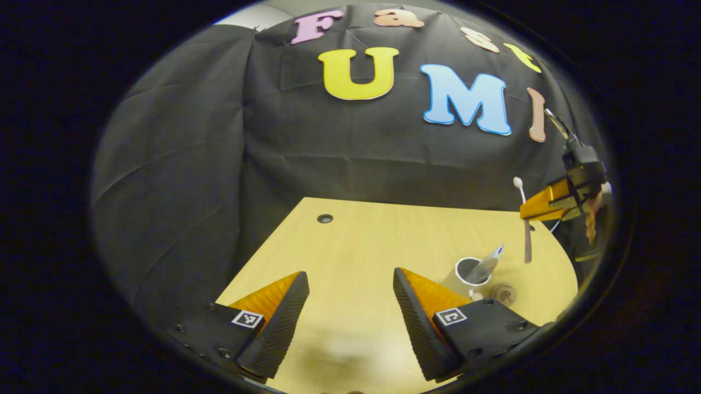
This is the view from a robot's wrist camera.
Which of the point at (x=458, y=195) and the point at (x=480, y=126) is the camera farther from?
=> The point at (x=458, y=195) is farther.
Could you estimate how far the point at (x=373, y=196) is from the camera? In millimeters, please. A rough figure will do.
=> 773 millimeters, roughly.
What's the depth to the point at (x=435, y=237)? In millimeters, please. A rough figure will do.
=> 485 millimeters.
i need the depth for the point at (x=395, y=142)
In millimeters, please. A rough figure will do.
=> Roughly 650 millimeters.
depth from camera for the point at (x=290, y=316)
In millimeters, please. A rough figure will do.
=> Around 84 millimeters.
Need depth of the point at (x=440, y=243) from the camera. In millimeters, please. A rough figure will do.
=> Around 457 millimeters.
